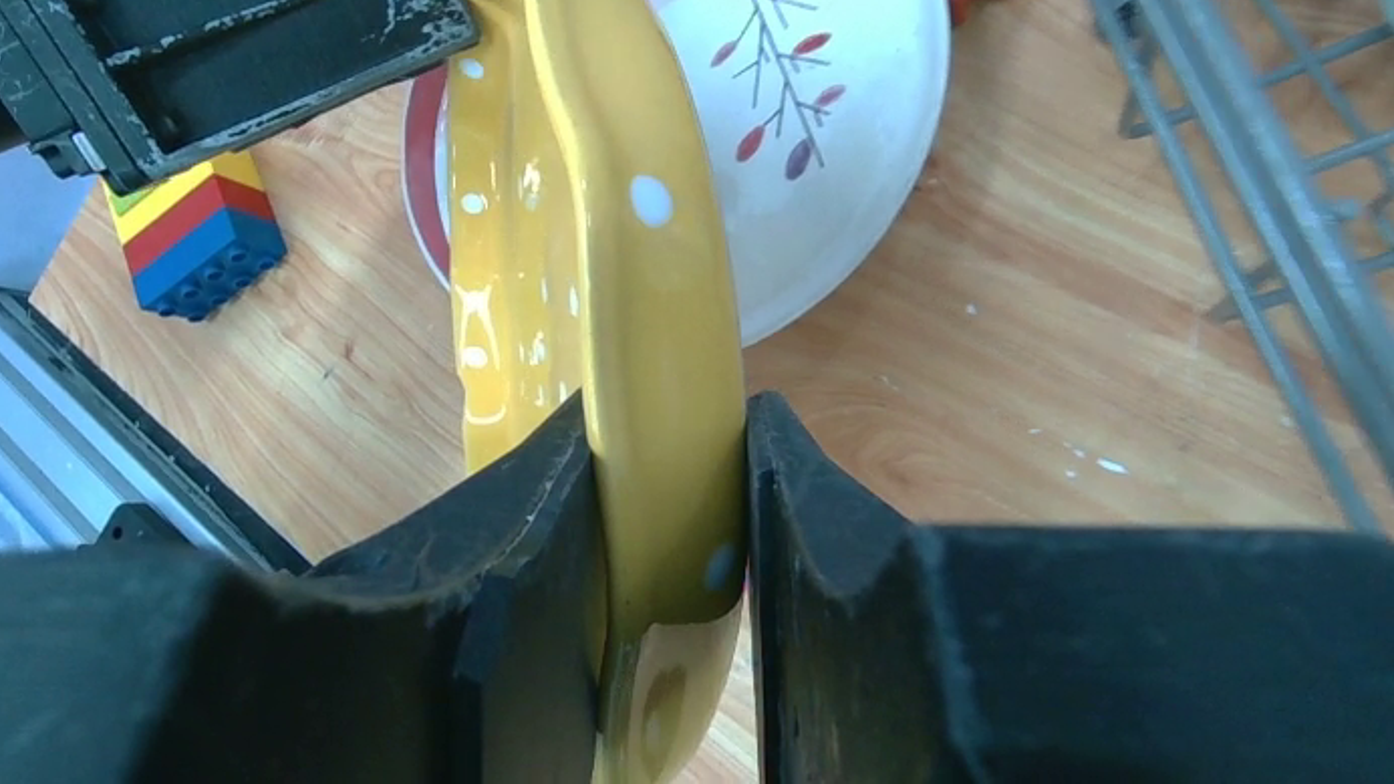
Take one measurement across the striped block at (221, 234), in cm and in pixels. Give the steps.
Actual size ≈ 7.1 cm
Opposite edges: (130, 269), (274, 214)
Size in pixels = √((274 − 130)² + (269 − 214)²) = 154 px
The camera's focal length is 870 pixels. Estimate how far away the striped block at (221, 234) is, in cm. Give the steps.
Depth = focal length × actual size ÷ size in pixels = 870 × 7.1 ÷ 154 = 40.1 cm
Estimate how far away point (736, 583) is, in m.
0.129
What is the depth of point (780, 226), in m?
0.290
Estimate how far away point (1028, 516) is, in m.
0.293
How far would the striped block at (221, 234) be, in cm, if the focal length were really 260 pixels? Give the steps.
Depth = focal length × actual size ÷ size in pixels = 260 × 7.1 ÷ 154 = 12.0 cm
